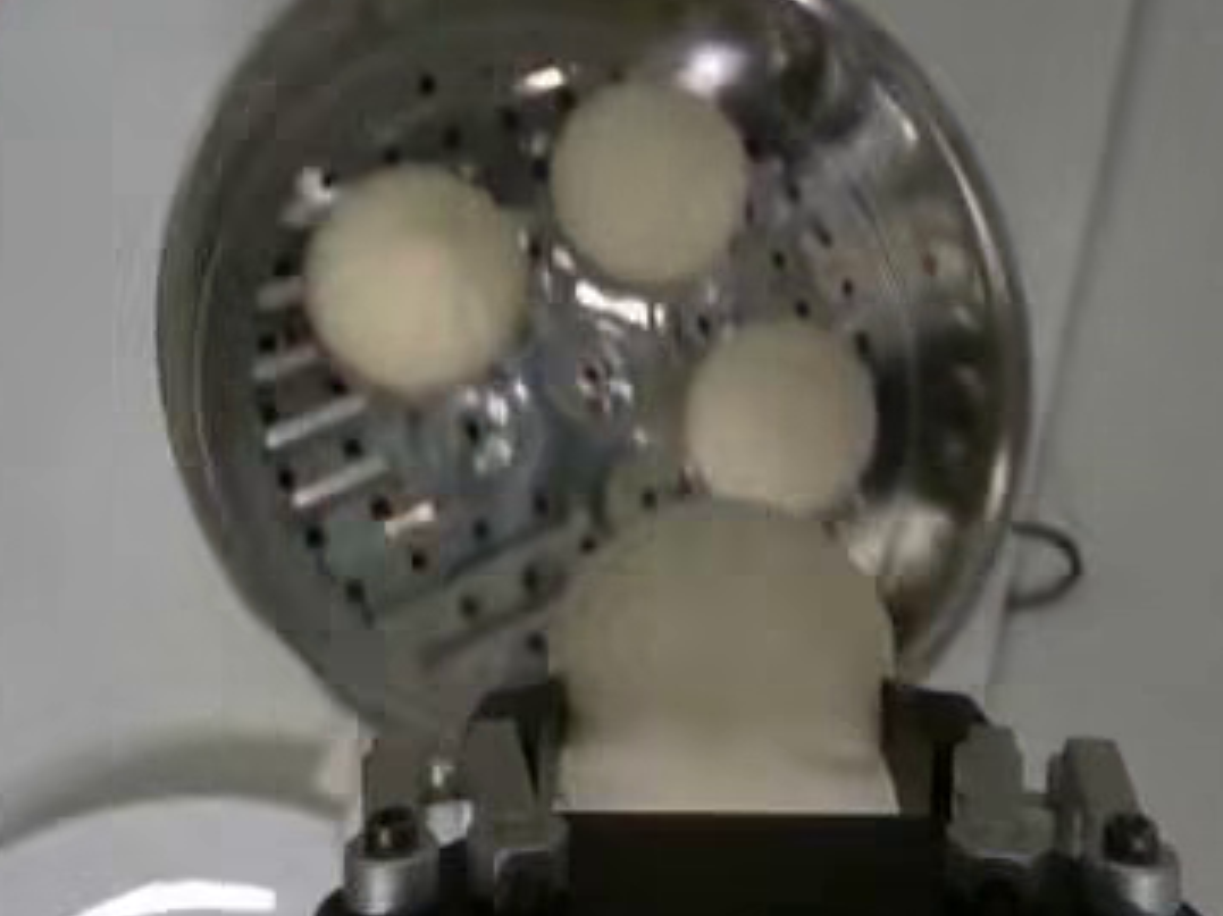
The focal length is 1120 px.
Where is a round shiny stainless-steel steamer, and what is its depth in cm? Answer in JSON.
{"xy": [403, 519], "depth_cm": 39.6}
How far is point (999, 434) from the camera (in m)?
0.40
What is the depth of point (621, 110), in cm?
40.3
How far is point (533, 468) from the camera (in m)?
0.41
